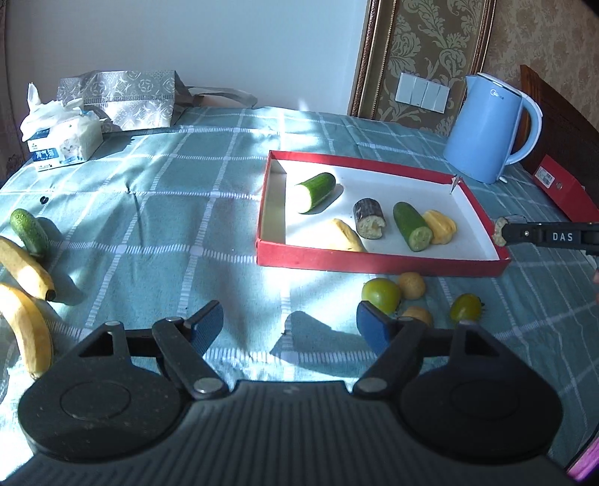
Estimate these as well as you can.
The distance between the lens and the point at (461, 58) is 58.3 centimeters.
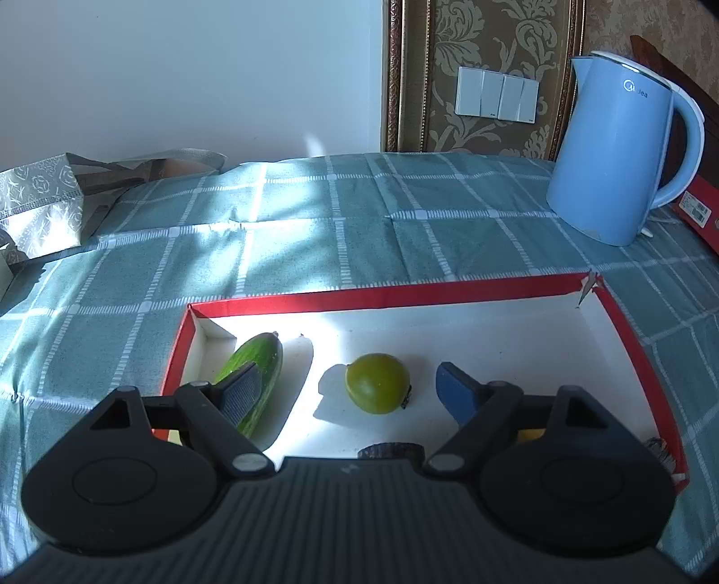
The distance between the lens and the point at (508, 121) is 52.2 centimeters.
